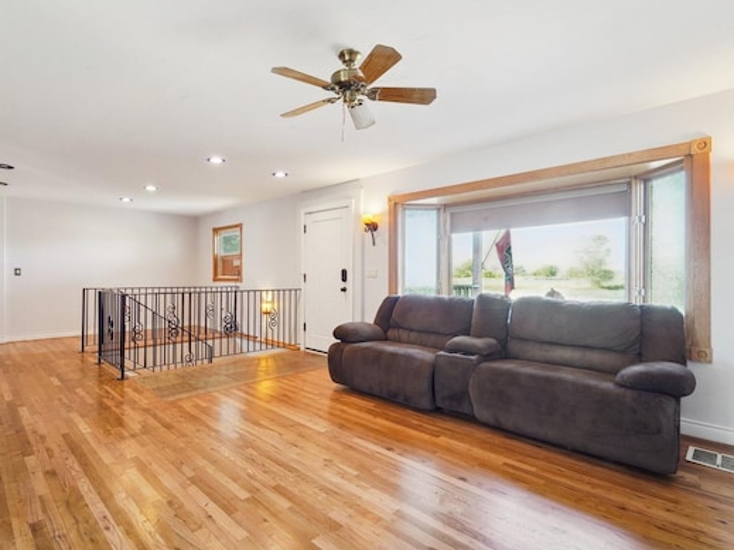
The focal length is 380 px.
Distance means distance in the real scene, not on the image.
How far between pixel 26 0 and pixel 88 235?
6.22m

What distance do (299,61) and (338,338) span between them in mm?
2544

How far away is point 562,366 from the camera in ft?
9.91

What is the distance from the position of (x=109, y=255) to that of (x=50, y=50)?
5.96 m

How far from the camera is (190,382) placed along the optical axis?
3.88 meters

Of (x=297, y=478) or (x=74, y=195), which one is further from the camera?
(x=74, y=195)

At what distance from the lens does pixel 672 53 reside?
2.36m

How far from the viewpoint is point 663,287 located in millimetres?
3413

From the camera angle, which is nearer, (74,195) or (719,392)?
(719,392)

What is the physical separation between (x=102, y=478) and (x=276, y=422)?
3.94 ft

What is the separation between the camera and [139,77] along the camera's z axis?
228cm

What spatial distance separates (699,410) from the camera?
2.97 m

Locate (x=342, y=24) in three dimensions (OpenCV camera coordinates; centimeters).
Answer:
(-13, -124, 190)

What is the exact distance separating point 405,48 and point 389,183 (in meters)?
2.61

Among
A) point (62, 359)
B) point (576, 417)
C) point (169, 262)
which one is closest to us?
point (576, 417)

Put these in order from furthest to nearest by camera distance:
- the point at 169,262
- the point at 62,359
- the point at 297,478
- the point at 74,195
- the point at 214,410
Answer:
1. the point at 169,262
2. the point at 74,195
3. the point at 62,359
4. the point at 214,410
5. the point at 297,478

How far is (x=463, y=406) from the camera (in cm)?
311

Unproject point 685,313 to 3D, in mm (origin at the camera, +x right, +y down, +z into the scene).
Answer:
(2314, 280, 3055)

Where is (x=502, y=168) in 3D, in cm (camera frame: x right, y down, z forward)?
(129, -103, 386)

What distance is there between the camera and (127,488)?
1941mm

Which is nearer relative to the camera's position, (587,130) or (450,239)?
(587,130)

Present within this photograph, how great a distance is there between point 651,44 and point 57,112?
3932mm

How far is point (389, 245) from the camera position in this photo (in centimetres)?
470
